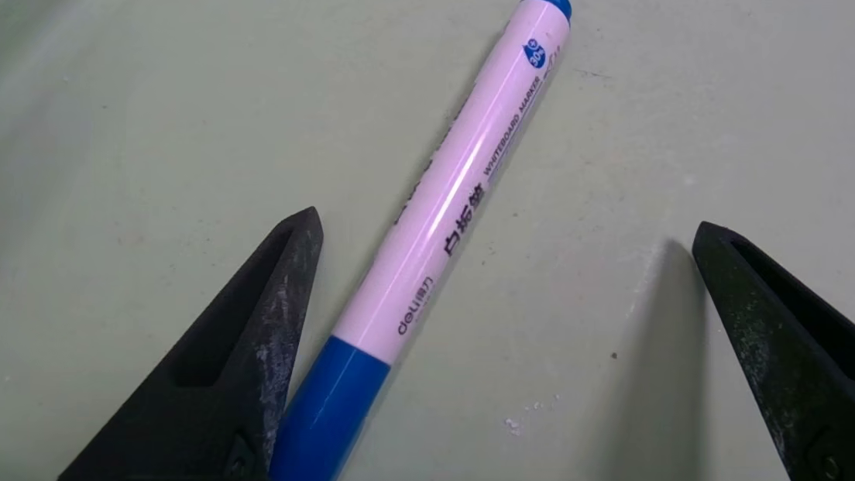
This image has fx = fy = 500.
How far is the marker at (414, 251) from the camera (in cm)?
10.4
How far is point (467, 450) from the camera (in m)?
0.104
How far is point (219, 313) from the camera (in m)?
0.083
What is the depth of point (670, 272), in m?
0.116
